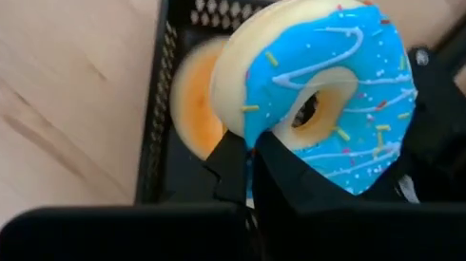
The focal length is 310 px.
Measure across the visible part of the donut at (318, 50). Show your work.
Actual size: about 7.1 cm
Edge pixels: (230, 39), (410, 120)
Size in pixels = sqrt((410 - 230)^2 + (120 - 39)^2) = 197 px
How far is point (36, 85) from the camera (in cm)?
20.0
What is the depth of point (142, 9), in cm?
20.9
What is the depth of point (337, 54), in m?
0.097
